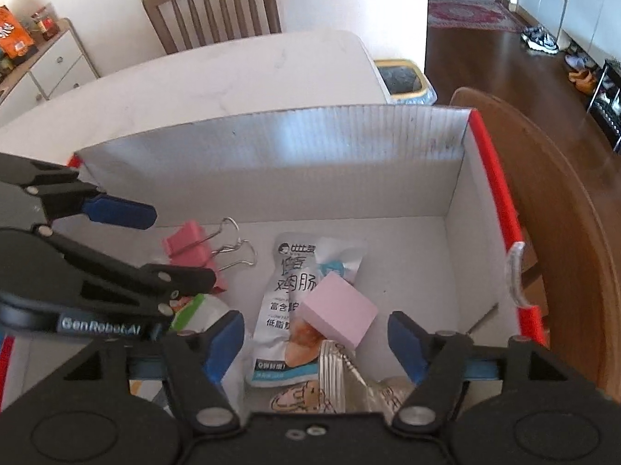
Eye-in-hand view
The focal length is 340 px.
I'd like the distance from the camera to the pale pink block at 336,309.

That's 20.3 centimetres.

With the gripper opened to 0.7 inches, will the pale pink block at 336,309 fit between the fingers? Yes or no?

No.

